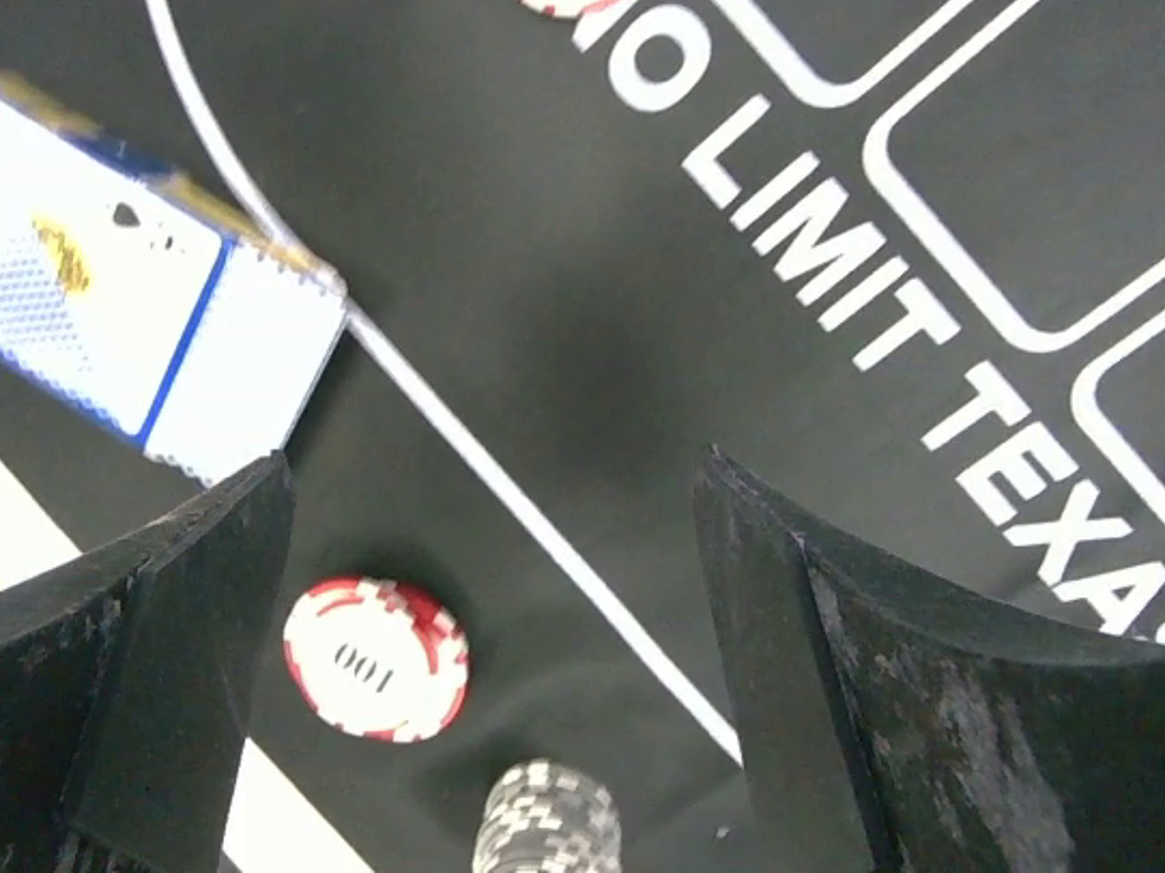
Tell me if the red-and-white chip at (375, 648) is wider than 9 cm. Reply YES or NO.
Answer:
NO
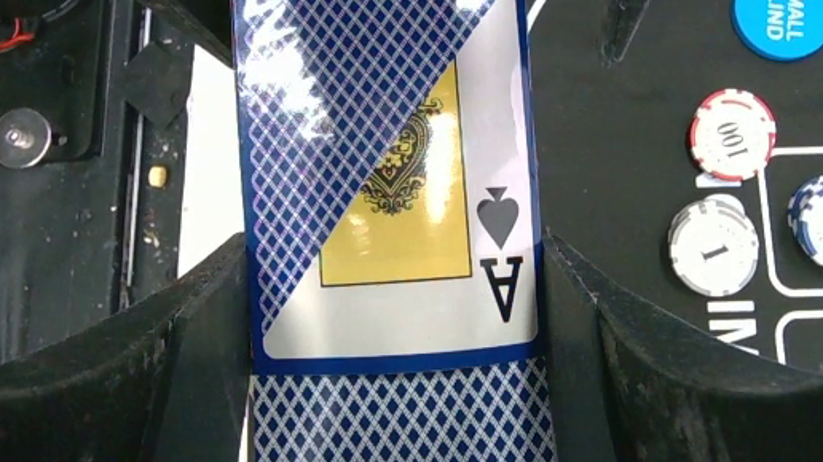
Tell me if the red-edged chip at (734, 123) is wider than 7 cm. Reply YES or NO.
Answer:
NO
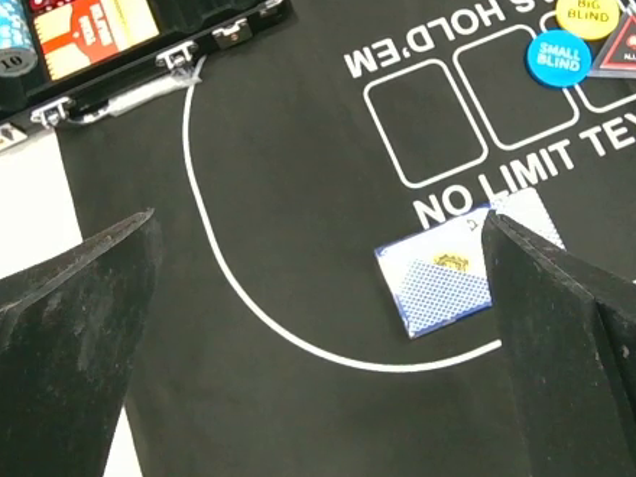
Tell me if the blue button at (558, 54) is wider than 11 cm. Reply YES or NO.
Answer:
NO
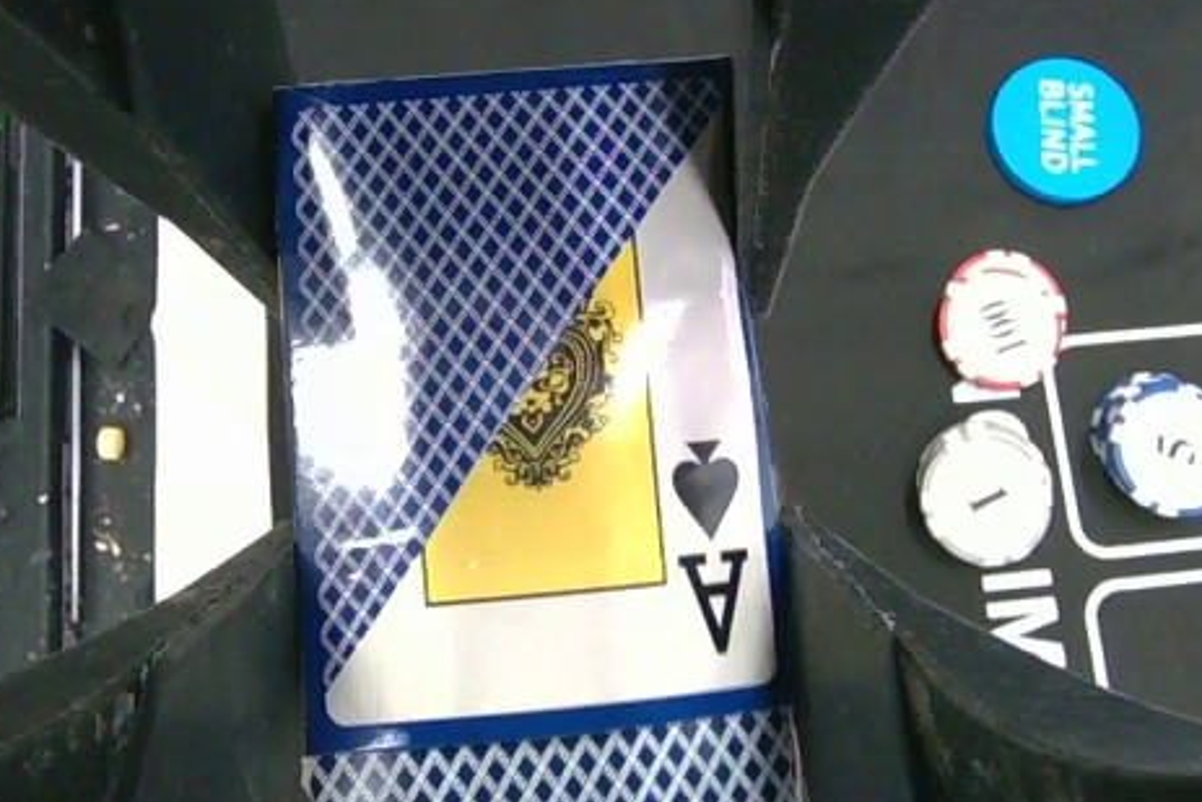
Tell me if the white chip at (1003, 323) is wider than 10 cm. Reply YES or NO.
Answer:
NO
